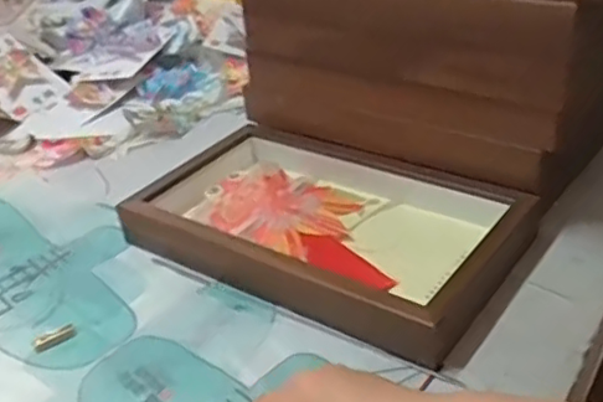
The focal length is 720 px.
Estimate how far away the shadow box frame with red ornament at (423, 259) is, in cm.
68.0
